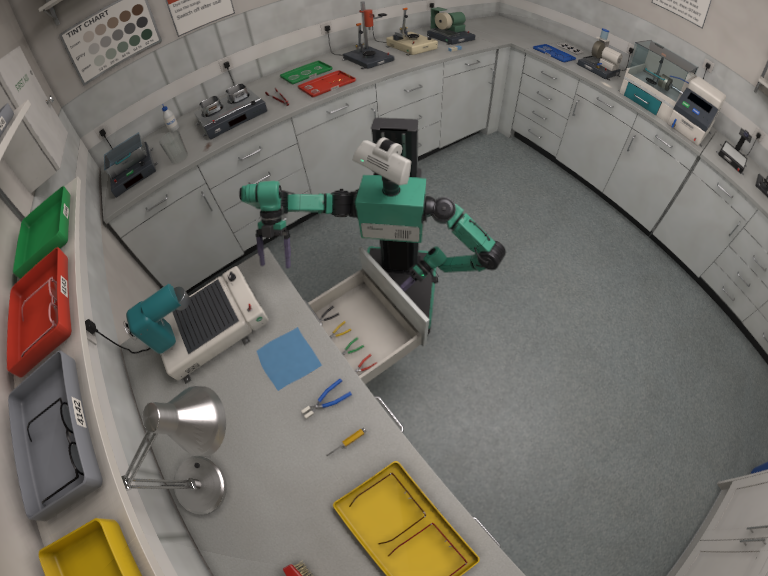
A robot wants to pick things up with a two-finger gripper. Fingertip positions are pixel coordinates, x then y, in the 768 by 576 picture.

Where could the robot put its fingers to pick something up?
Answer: [[82, 477], [103, 502]]

